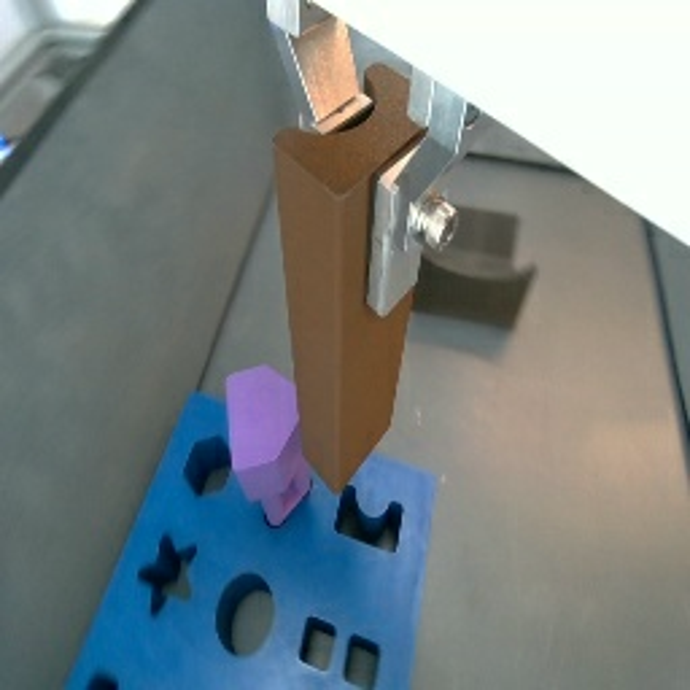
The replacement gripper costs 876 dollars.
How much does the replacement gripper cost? The replacement gripper costs 876 dollars.
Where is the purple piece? In a hole in the blue board
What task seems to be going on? Inserting shaped pieces into matching holes
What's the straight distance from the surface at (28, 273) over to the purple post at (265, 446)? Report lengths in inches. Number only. 10.0
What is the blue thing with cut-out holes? It is a board with shaped slots for pegs.
